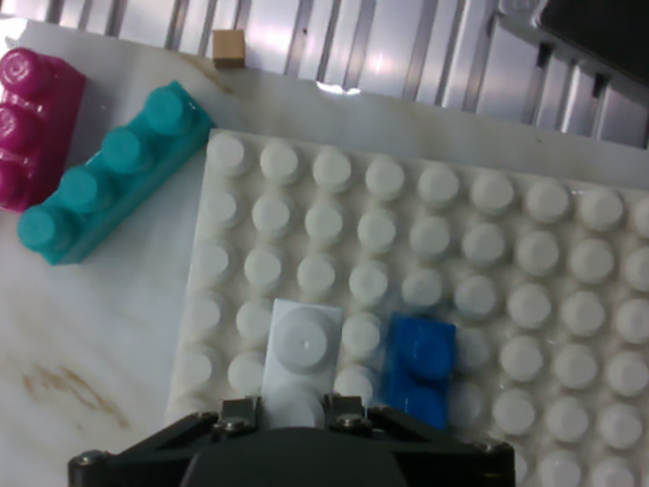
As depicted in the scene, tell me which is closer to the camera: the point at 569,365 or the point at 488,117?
the point at 569,365

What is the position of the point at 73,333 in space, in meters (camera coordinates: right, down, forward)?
(-0.163, 0.058, 0.392)

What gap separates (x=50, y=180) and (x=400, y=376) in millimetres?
244

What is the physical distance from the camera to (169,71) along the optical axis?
1.300ft

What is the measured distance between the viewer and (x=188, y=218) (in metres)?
0.396

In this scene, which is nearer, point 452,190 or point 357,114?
point 452,190

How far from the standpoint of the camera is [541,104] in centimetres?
40.8

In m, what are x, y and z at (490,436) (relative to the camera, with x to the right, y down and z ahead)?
(0.099, 0.115, 0.371)

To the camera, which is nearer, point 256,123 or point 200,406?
point 200,406

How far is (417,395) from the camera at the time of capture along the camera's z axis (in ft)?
1.080

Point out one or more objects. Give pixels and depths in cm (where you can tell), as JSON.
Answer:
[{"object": "blue brick", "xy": [419, 364], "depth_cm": 32.7}, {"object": "white brick", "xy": [302, 355]}, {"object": "baseplate", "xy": [569, 283], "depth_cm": 37.3}, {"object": "teal brick", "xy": [116, 171], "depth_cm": 34.2}]

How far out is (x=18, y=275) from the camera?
391 mm

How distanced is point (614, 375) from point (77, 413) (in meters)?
0.334

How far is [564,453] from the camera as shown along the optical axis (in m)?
0.372

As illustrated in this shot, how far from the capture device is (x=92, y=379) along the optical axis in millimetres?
393

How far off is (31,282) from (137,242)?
0.238 ft

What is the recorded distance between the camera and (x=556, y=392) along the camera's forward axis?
0.374 metres

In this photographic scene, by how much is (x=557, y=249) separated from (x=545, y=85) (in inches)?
4.55
